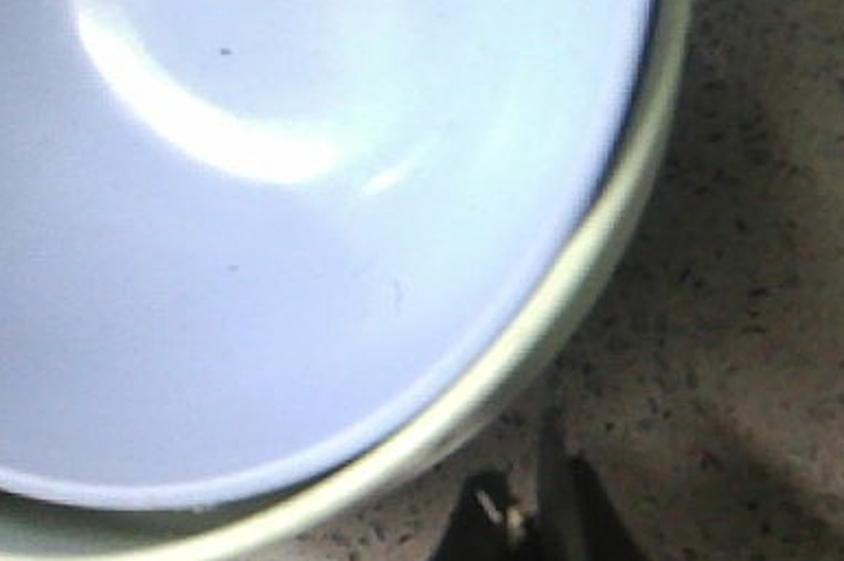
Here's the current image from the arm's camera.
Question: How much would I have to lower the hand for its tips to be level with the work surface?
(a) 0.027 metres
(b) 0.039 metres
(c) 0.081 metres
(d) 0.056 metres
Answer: (b)

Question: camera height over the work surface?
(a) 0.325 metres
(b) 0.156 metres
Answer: (b)

